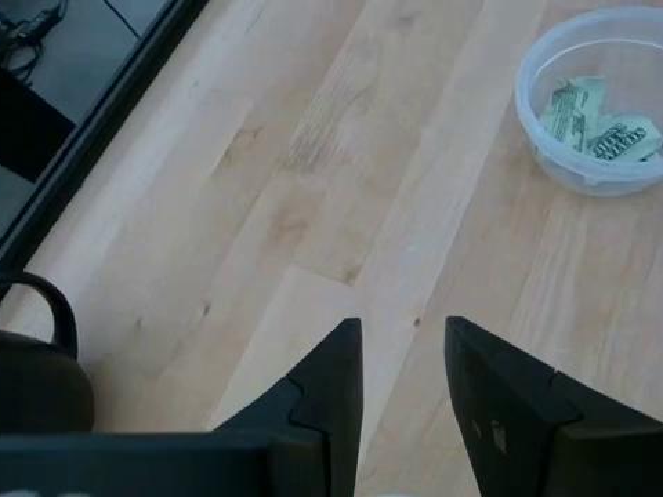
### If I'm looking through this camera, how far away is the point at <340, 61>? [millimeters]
354 millimeters

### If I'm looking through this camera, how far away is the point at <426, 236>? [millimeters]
274 millimeters

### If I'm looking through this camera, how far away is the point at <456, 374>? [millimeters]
94 millimeters

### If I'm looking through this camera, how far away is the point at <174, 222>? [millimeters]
335 millimeters

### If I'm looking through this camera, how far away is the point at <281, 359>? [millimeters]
269 millimeters

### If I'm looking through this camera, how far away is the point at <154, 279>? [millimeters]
320 millimeters

